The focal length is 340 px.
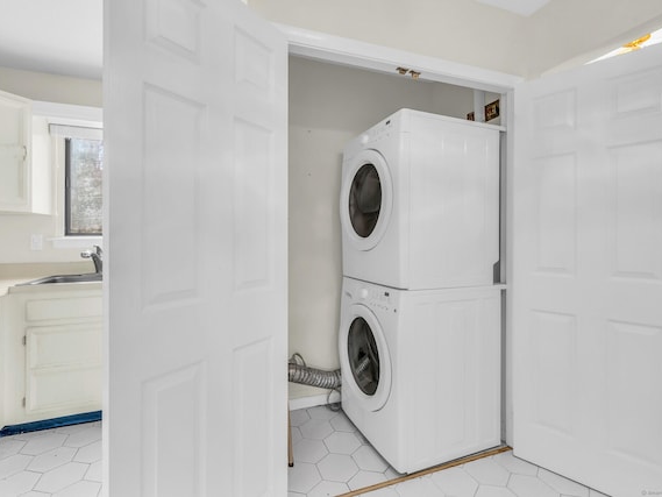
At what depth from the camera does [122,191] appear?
2.82 feet

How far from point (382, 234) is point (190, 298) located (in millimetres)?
1058

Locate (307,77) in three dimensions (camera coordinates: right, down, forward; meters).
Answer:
(-0.17, -1.25, 2.45)

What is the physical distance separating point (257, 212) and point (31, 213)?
209cm

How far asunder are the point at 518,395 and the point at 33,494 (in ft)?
8.09

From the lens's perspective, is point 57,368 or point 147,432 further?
point 57,368

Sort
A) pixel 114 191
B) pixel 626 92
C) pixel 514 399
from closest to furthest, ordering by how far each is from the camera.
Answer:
pixel 114 191, pixel 626 92, pixel 514 399

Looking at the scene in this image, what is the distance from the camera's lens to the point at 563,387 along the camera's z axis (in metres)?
1.68

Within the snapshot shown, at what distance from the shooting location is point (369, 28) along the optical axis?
1.64 metres

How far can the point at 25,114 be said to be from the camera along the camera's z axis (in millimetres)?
2257

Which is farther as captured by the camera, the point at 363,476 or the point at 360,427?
the point at 360,427

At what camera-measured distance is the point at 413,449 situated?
167 cm

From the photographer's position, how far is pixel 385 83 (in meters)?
2.65

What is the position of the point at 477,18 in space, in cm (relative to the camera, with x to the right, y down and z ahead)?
(82, -129, 188)

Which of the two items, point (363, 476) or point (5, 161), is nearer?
point (363, 476)

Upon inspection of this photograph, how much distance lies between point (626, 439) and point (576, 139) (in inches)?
54.7

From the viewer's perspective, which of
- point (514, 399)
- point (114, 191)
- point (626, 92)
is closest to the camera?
point (114, 191)

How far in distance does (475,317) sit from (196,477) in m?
1.48

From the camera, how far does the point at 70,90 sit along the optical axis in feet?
8.21

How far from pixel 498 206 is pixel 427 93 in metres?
1.35

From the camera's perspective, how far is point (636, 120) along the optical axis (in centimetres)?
145

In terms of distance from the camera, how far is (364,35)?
5.33 ft

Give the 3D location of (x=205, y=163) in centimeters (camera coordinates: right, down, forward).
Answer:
(-40, -27, 106)
